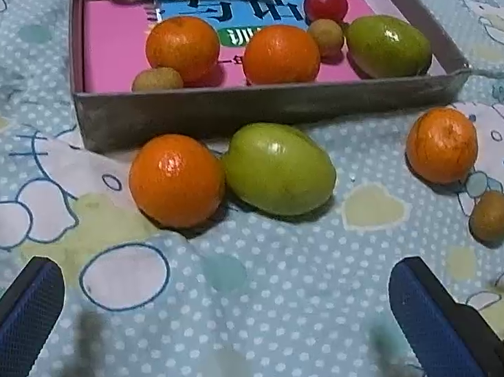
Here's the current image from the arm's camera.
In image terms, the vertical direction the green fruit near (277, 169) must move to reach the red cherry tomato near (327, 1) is up.
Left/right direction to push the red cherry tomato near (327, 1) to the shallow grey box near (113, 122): left.
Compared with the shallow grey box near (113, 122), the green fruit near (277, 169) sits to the right in the photo.
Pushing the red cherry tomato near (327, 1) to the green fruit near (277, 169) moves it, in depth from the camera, closer
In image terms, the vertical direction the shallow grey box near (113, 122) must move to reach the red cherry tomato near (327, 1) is up.
